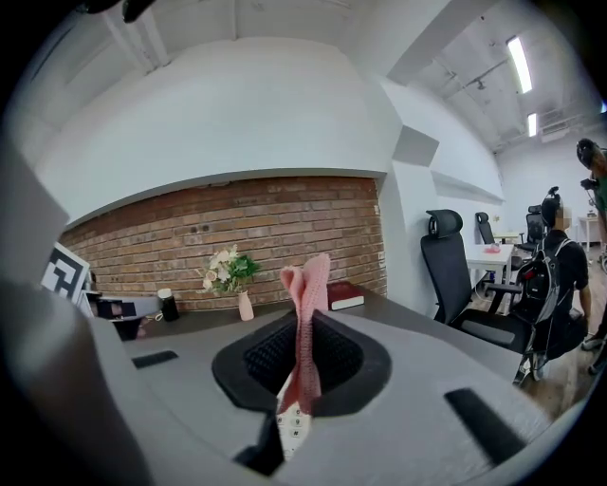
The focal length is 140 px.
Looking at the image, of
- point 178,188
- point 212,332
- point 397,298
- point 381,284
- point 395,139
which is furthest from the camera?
point 381,284

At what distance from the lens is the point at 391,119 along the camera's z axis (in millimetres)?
603

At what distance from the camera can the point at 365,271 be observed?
0.849m

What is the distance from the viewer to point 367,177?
2.893 ft

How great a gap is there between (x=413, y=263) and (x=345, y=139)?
0.809 meters

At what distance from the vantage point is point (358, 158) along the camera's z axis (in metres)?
0.713

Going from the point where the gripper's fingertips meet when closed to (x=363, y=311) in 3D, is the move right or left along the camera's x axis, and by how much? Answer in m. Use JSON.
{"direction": "right", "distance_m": 0.240}

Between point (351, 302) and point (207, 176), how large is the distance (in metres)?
0.868

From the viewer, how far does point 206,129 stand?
0.543 metres

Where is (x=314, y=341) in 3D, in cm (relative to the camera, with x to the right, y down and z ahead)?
(0.6, 7.6, 9.2)

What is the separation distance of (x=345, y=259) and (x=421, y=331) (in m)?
0.545

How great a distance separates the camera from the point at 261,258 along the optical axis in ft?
2.379

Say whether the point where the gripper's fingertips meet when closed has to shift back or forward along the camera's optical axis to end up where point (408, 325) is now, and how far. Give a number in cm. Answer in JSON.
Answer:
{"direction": "forward", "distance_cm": 26.0}

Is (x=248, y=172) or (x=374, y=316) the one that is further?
(x=248, y=172)

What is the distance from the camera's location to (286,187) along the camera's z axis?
0.766 meters

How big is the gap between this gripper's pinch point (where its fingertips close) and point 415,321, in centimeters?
51.4

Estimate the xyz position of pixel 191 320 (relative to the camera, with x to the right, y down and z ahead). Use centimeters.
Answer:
(-55.2, 39.1, 52.2)

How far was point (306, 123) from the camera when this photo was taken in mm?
656

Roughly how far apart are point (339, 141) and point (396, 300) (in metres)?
1.026

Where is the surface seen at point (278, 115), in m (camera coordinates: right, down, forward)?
(-0.149, -0.674, 0.624)

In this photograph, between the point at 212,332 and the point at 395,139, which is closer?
the point at 212,332

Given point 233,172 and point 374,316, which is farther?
point 233,172

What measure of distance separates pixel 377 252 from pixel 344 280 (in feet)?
0.971

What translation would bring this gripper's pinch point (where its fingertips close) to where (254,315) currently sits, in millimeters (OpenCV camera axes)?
(-227, 298, 481)

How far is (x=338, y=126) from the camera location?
694 millimetres

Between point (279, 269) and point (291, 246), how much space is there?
139mm

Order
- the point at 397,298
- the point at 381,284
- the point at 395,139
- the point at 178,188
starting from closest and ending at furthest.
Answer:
the point at 178,188 → the point at 395,139 → the point at 397,298 → the point at 381,284
